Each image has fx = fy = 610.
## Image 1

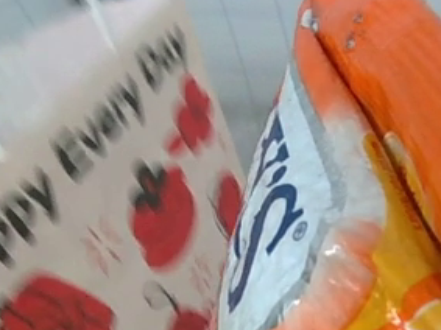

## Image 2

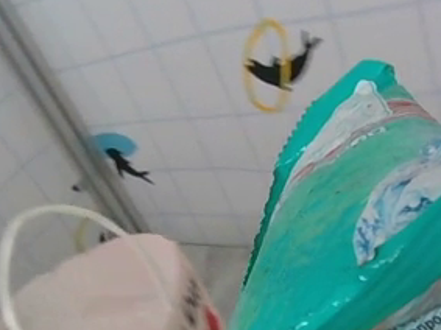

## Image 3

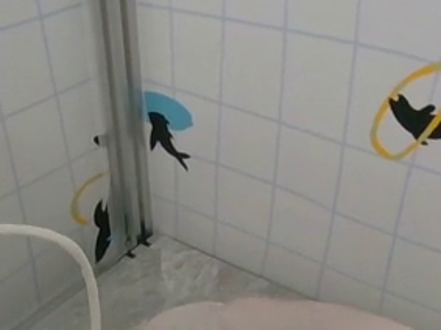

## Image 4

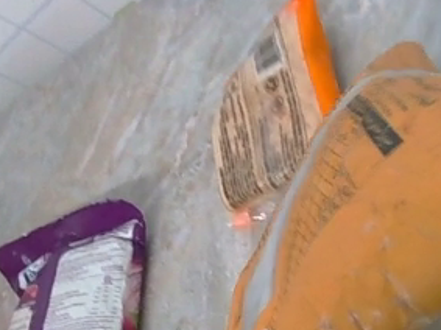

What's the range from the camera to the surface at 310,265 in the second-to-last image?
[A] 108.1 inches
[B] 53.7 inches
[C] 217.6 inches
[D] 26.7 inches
D
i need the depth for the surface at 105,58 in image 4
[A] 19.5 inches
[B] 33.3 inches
A
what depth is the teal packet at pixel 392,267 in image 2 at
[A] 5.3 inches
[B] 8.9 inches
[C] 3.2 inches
C
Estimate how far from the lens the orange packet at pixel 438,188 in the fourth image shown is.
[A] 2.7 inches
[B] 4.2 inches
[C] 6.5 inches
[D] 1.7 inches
A
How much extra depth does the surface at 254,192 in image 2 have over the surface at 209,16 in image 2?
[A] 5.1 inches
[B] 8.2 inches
A
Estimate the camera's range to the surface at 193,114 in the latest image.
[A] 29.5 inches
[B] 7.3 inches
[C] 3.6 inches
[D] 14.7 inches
D
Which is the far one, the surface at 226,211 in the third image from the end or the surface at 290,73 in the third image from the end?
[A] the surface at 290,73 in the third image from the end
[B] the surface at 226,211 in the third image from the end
B
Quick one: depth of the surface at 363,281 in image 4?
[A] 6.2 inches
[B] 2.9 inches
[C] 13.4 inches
B
